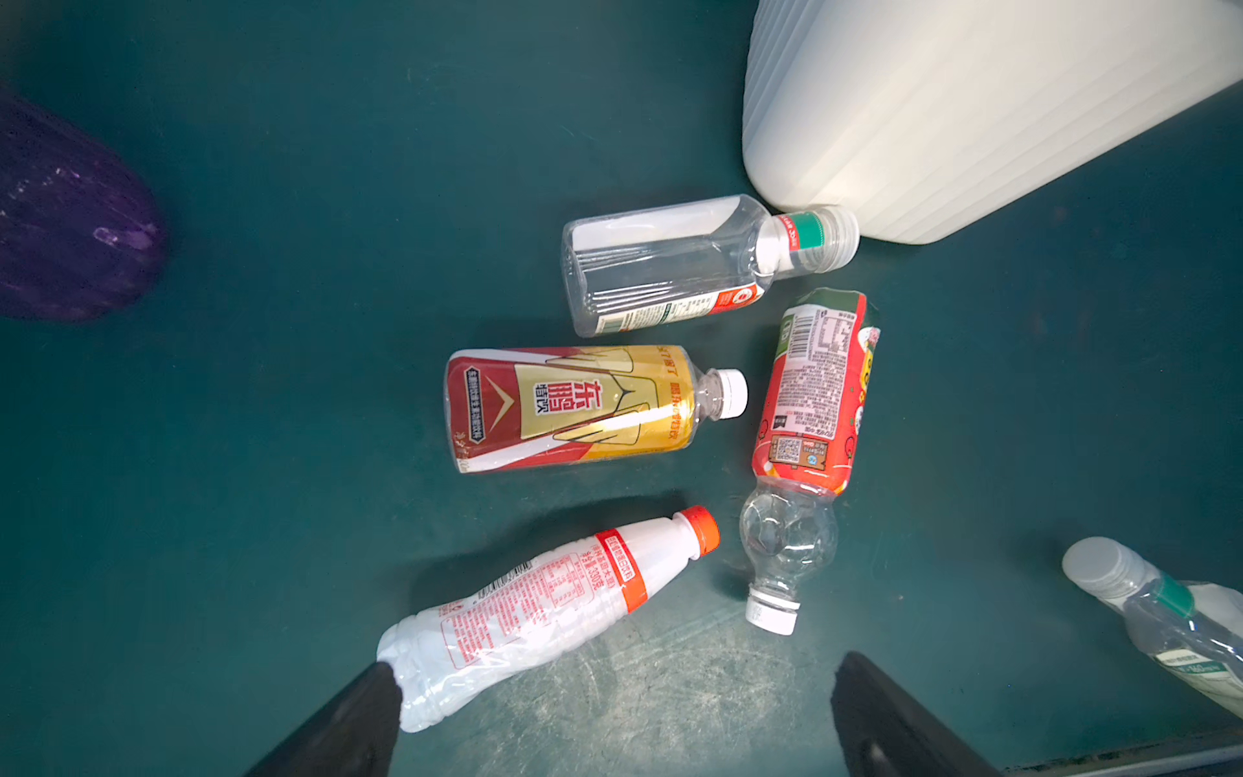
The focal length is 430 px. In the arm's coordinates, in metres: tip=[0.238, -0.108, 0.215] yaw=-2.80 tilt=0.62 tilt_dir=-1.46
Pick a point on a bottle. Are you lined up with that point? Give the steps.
Bottle: at (658, 265)
Going straight down, the gripper lands at: (563, 553)
Offset right in the picture ~ 0.055 m
Offset up in the picture ~ 0.162 m
Picture right, in the arm's axes = (cos(yaw), sin(yaw)) = (cos(-2.80), sin(-2.80)) = (-0.942, -0.335)
Picture up, in the arm's axes = (-sin(yaw), cos(yaw)) = (0.335, -0.942)
Move = offset right * picture right + offset up * picture up = 0.055 * (-0.942, -0.335) + 0.162 * (0.335, -0.942) = (0.002, -0.171) m
New position = tip + move = (0.238, -0.108) + (0.002, -0.171) = (0.240, -0.279) m
Length of the move = sqrt(0.002**2 + (-0.171)**2) = 0.171 m
Lined up (within 0.02 m)? 0.171 >= 0.02, so no
